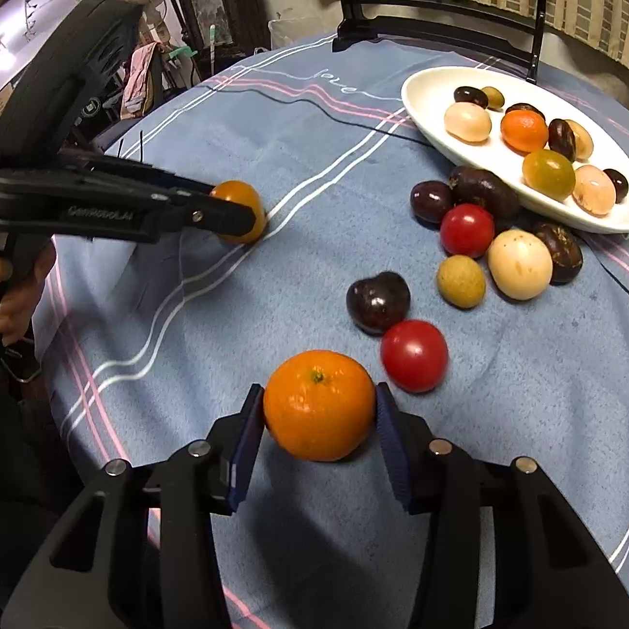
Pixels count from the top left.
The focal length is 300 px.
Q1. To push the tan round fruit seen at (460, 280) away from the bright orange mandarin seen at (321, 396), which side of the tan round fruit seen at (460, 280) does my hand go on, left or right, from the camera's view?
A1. Left.

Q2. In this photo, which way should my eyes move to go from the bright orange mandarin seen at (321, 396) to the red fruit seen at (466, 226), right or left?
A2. Right.

